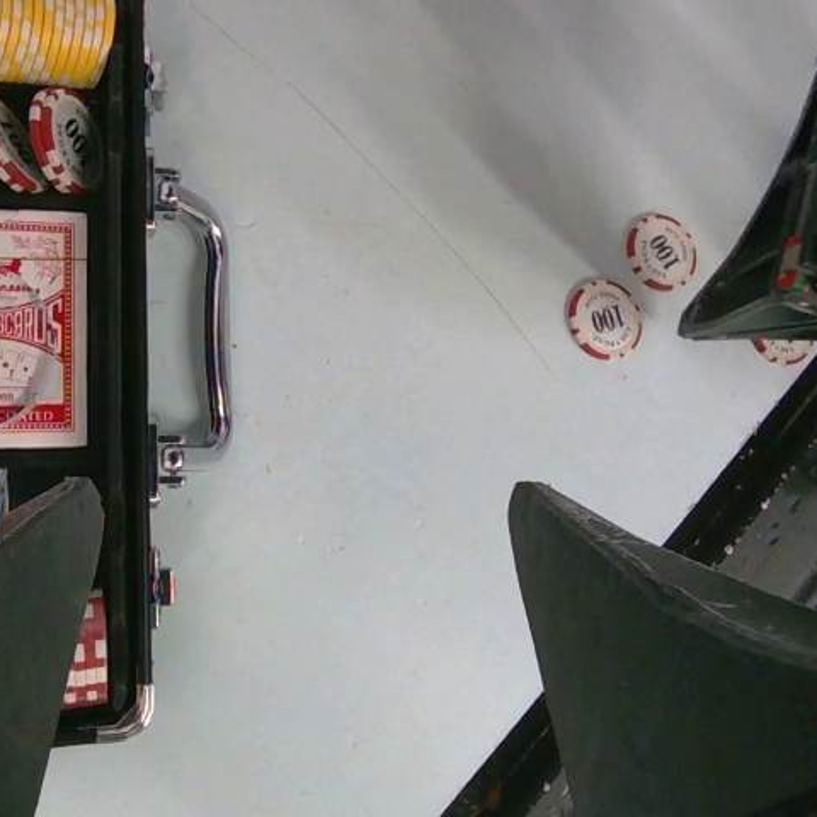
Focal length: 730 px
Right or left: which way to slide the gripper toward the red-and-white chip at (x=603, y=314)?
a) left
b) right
b
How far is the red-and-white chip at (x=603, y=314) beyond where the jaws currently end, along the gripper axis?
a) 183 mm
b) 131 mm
a
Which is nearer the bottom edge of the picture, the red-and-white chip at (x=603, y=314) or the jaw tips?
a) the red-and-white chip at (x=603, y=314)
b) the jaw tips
b
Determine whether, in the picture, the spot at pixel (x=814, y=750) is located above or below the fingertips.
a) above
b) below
b
